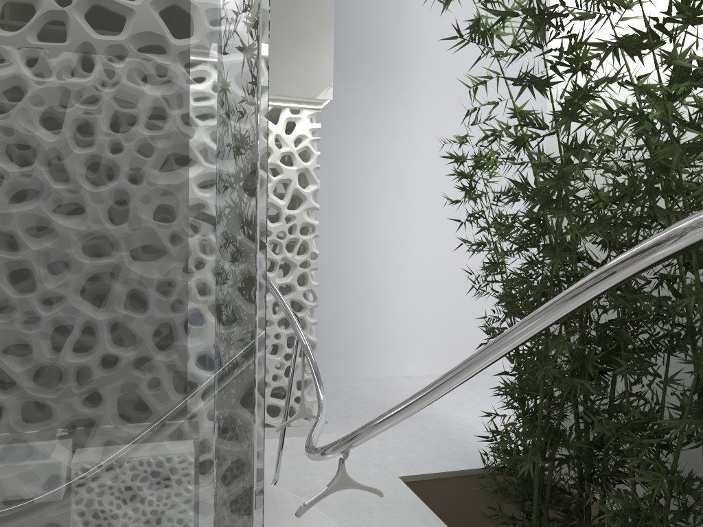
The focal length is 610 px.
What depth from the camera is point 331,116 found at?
320 inches

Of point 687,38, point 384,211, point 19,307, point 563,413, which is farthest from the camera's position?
point 384,211

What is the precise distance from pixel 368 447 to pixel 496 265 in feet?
7.49

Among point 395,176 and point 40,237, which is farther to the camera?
point 395,176

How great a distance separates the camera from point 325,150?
8.11 m

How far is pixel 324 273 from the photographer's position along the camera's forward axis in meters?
8.17

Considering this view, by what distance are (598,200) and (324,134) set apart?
521 cm

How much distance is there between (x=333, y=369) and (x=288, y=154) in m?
3.55

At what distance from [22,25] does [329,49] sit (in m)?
4.76

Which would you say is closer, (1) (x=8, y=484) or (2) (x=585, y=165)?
(1) (x=8, y=484)

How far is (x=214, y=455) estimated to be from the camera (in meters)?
0.96

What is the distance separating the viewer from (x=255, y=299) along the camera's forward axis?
97 cm

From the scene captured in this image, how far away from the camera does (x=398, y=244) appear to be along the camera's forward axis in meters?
8.47

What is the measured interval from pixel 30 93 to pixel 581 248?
443cm

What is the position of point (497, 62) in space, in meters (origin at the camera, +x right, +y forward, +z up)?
(2.11, 8.82, 2.91)

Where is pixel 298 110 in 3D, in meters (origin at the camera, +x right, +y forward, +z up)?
(-0.50, 5.83, 1.46)

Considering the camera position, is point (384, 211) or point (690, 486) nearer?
point (690, 486)

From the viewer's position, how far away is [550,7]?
11.3ft

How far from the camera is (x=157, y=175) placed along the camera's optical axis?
92 cm

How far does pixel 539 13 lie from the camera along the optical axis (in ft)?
9.37

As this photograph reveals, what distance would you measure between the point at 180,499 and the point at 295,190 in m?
4.91

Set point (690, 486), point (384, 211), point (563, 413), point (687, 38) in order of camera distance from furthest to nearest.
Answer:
point (384, 211) → point (563, 413) → point (687, 38) → point (690, 486)

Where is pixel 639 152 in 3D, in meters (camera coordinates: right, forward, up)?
(1.95, 4.13, 0.75)
